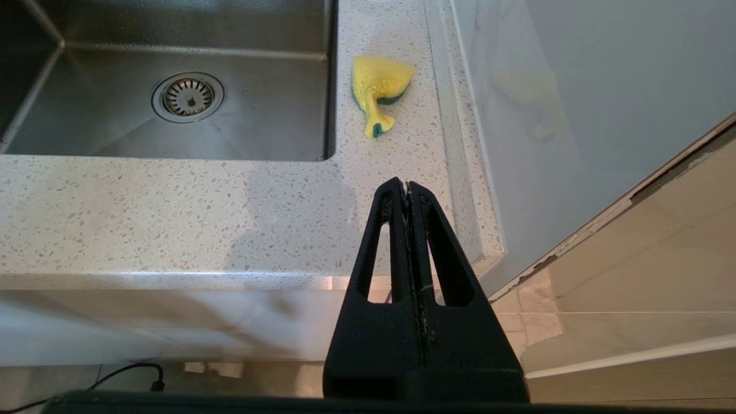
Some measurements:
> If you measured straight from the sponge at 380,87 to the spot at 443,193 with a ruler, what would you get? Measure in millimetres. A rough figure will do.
113
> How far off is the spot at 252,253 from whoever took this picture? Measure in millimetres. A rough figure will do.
271
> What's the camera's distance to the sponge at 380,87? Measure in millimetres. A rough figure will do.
335
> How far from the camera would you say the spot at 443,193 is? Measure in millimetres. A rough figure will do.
316
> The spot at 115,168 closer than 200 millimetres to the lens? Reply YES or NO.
NO
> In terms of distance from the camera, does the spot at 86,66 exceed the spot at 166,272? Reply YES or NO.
YES
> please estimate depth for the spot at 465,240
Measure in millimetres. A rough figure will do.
286
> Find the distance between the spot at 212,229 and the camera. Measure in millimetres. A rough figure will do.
278
